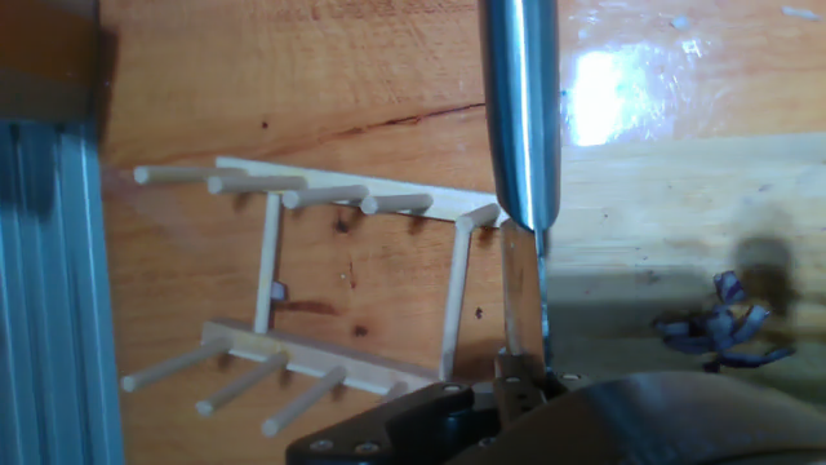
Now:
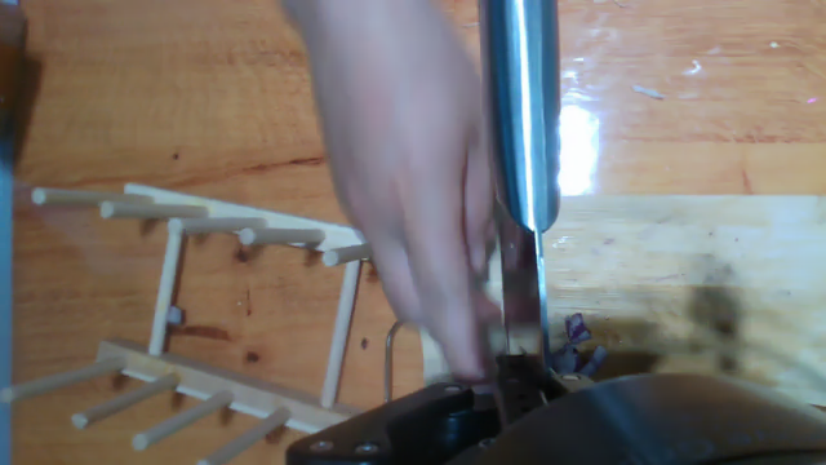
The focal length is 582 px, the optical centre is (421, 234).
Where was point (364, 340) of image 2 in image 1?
[478, 309]
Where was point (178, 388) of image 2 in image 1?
[288, 366]
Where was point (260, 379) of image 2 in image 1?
[369, 353]
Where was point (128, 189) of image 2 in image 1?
[220, 162]
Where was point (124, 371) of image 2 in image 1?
[231, 351]
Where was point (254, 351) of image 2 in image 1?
[362, 325]
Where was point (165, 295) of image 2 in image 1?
[267, 271]
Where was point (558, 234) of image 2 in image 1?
[701, 183]
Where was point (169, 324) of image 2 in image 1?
[273, 301]
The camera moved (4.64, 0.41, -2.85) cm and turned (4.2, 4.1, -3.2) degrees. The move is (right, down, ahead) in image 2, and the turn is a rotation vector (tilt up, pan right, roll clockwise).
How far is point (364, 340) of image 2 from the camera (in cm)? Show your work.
Match in image 1: (478, 309)
Lens distortion: small
With the camera's turn undone = (478, 309) rotated by (-4.2, -4.1, 3.2) degrees = (431, 354)
Shift in x = 431 - 364 = 67 px
Pixels from centre = 431 - 421 = 10 px
Depth = (focal length * move right - pixels from centre * move ahead) / shift = (582 * 4.64 - 10 * (-2.85)) / 67 = (2700.48 - (-28.5)) / 67 = 2728.98 / 67 = 40.7 cm
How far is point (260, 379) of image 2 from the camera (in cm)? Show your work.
Match in image 1: (369, 353)
Lens distortion: small
With the camera's turn undone = (369, 353) rotated by (-4.2, -4.1, 3.2) degrees = (317, 395)
Shift in x = 317 - 260 = 57 px
Pixels from centre = 317 - 421 = -104 px
Depth = (focal length * move right - pixels from centre * move ahead) / shift = (582 * 4.64 - (-104) * (-2.85)) / 57 = (2700.48 - 296.4) / 57 = 2404.08 / 57 = 42.2 cm
